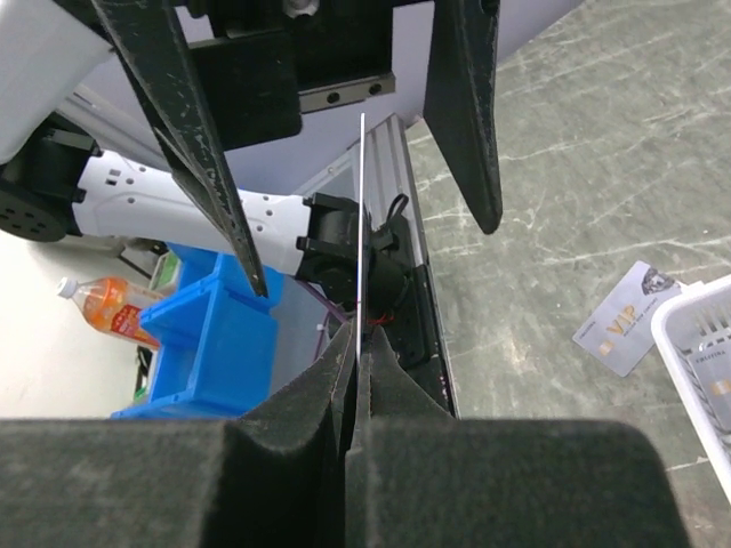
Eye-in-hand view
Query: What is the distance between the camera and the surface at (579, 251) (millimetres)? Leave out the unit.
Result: 442
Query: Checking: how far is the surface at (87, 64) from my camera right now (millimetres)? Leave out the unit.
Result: 297
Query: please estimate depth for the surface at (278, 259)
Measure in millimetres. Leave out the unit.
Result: 466
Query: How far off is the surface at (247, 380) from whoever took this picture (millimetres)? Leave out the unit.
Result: 632
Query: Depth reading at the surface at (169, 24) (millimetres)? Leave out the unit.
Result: 150
